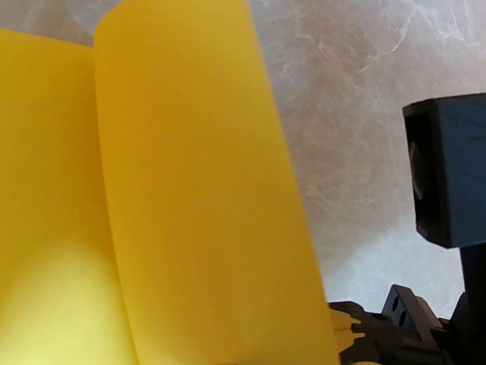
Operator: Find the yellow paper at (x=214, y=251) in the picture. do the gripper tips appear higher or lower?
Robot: lower
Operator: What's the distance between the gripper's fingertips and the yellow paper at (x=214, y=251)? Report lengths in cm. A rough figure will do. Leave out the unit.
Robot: 3
